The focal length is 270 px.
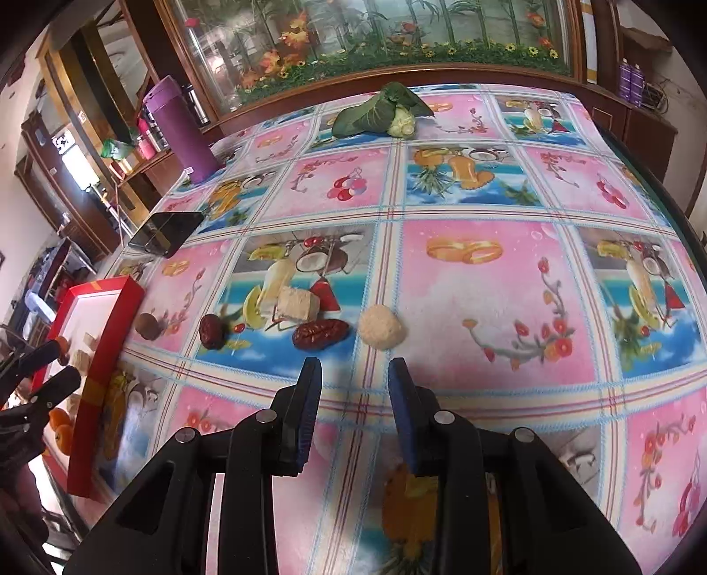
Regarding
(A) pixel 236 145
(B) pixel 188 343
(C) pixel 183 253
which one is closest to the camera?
(B) pixel 188 343

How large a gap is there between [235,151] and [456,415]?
21.79 inches

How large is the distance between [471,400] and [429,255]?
3.86 inches

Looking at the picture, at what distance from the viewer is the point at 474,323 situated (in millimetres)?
140

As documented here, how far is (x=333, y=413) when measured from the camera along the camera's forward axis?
131 mm

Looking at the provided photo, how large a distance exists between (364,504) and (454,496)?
3.00 inches

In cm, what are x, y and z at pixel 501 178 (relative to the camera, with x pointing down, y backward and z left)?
(-10.8, -20.8, -13.9)

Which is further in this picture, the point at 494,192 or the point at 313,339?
the point at 494,192

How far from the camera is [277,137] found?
0.409 m

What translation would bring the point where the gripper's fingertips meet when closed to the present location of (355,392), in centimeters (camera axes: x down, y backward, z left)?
(1.4, -0.6, -0.1)

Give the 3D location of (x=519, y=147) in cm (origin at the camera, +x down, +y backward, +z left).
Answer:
(-17.4, -23.8, -19.7)

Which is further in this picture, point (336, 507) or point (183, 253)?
point (183, 253)

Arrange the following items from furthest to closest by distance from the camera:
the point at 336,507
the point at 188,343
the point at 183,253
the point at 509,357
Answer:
the point at 183,253 > the point at 188,343 > the point at 509,357 > the point at 336,507

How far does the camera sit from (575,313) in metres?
0.123

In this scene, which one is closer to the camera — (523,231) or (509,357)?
(509,357)

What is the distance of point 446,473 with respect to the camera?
55mm

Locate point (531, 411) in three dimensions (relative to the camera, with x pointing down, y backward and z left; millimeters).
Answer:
(57, -103, -89)

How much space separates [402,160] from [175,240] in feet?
0.929

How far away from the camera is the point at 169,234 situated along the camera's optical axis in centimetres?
29.3

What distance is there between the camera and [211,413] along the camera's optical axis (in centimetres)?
14.6

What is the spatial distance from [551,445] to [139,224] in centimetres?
250.7

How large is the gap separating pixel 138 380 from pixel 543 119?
581 millimetres

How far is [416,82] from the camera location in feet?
2.646

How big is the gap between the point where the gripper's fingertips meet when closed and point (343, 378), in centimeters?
1.6

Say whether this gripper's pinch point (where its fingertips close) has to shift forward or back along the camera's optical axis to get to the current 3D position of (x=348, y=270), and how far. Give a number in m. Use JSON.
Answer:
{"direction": "forward", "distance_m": 0.057}

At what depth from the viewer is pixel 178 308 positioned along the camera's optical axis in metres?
0.216

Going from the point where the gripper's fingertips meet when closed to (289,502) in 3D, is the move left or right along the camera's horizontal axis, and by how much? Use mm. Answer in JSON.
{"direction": "left", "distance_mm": 32}
